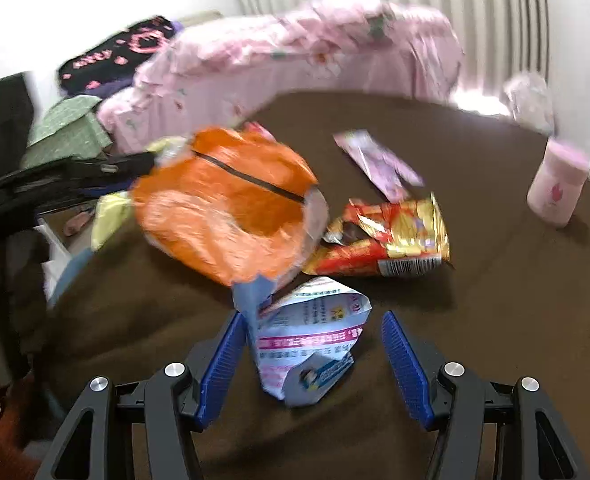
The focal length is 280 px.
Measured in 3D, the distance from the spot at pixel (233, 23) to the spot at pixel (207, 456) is 38.2 inches.
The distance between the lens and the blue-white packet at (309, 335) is 4.7 inches.
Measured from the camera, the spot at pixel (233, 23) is 25.6 inches away.
